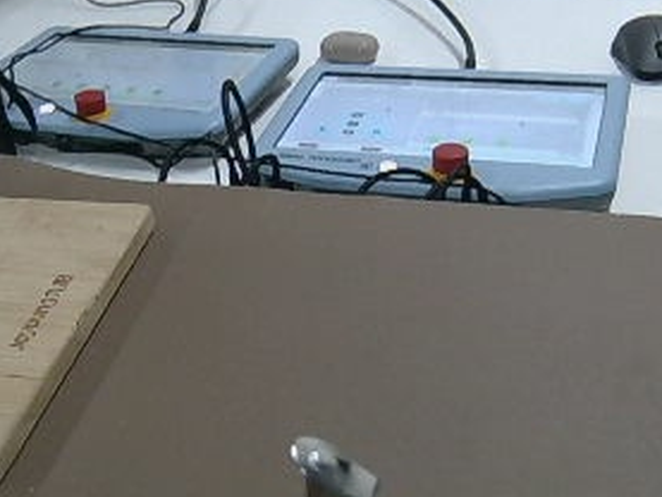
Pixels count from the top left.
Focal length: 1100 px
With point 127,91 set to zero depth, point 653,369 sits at -50.3cm.
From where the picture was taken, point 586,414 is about 51.6cm away.
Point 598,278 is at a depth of 61.3cm.
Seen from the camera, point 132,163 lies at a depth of 96.0cm.
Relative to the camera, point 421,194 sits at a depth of 84.1cm.
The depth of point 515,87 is 100.9cm.
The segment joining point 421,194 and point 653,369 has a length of 32.6cm.
